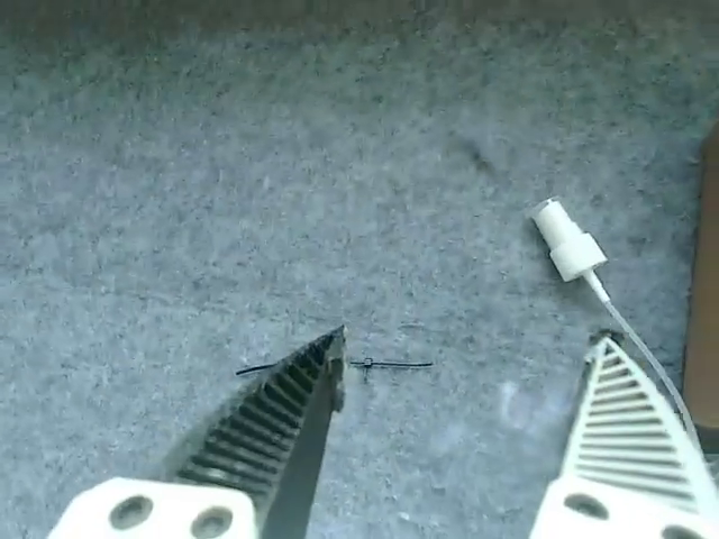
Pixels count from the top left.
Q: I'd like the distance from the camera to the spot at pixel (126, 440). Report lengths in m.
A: About 0.290m.
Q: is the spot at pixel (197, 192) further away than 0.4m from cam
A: no
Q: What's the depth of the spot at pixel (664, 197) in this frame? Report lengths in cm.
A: 26.5cm or so.
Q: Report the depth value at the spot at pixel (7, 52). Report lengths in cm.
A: About 36.0cm.
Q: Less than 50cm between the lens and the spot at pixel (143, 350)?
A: yes
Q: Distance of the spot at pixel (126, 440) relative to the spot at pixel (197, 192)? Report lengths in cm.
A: Just about 15.0cm.
